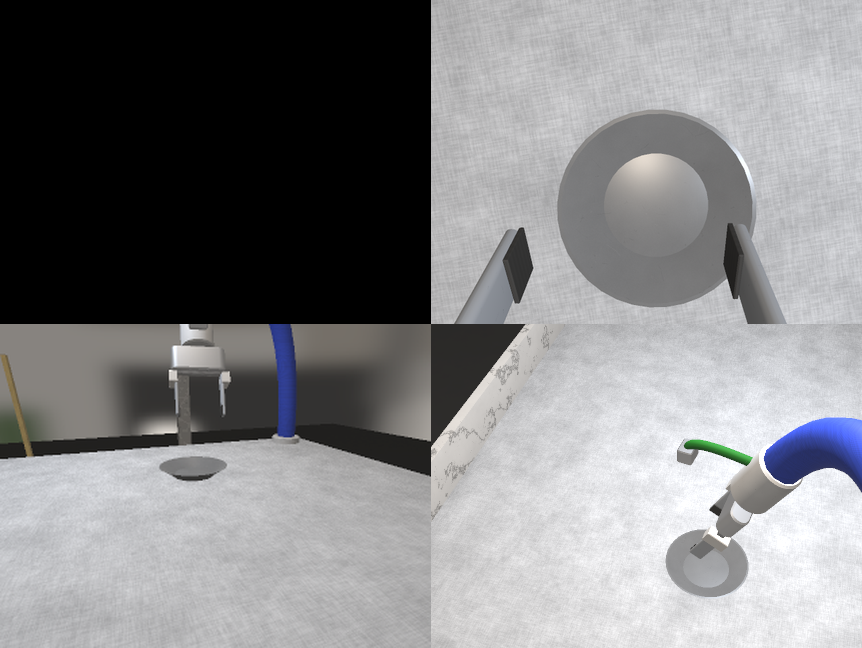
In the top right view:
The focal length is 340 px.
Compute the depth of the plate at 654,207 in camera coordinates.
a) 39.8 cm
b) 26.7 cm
b
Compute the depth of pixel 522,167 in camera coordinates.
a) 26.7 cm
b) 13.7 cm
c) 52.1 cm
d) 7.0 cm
a
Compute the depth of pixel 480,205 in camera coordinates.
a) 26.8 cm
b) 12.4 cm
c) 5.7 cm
a
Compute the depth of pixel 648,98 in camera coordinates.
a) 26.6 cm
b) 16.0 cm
a
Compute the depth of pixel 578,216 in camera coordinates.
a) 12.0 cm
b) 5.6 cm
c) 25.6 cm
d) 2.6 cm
c
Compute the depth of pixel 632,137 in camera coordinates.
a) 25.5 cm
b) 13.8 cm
a
